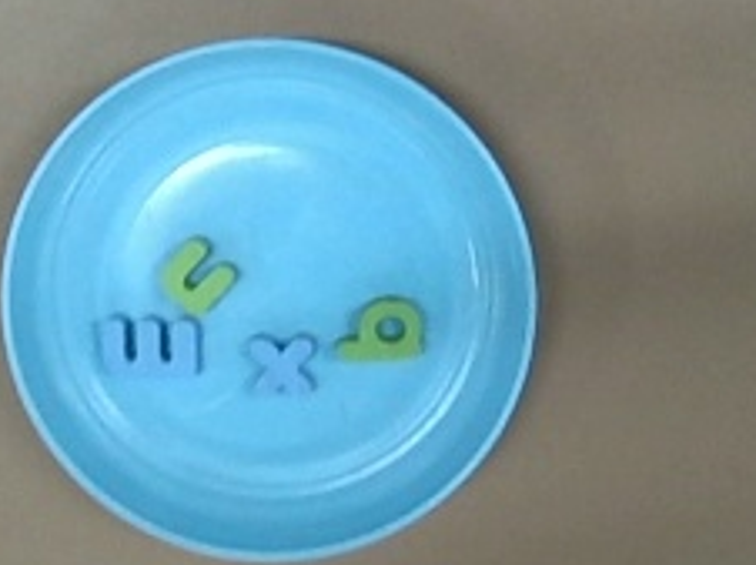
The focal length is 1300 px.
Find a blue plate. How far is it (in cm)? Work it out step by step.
Position in the image: (269, 302)
Edge pixels: (1, 302), (536, 302)
Size in the image = 536 - 1 = 535 px
True size ≈ 20.0 cm
Depth = focal length · true size / size in the image = 1300 · 20.0 / 535 = 48.6 cm
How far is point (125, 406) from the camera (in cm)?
51.0
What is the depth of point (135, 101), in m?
0.482
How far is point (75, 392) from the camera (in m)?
0.504
